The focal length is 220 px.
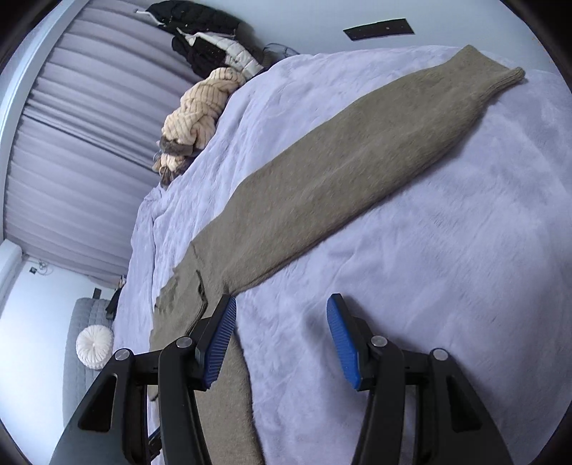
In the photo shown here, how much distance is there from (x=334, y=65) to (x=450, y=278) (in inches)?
10.98

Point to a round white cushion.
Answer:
[93, 348]

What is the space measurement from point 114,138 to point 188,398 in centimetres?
199.9

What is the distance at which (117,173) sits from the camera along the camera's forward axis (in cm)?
142.2

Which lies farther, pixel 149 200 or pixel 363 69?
pixel 149 200

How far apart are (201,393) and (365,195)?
27.3cm

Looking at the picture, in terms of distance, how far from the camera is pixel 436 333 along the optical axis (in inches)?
3.10

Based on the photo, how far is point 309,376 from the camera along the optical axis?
0.396 ft

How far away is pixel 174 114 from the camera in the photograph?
559mm

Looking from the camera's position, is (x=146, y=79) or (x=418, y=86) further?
(x=146, y=79)

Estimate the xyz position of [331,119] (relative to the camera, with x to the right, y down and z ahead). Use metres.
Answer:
(0.048, -0.116, 0.178)

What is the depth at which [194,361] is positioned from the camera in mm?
69

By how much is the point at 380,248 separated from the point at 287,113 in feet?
0.665

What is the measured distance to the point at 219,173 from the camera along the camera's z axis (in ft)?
1.253

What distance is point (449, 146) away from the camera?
0.299 feet

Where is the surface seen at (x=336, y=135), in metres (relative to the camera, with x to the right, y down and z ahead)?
(0.048, -0.094, 0.168)

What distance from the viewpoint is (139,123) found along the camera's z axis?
1.299 metres

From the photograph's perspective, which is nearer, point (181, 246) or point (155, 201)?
point (181, 246)
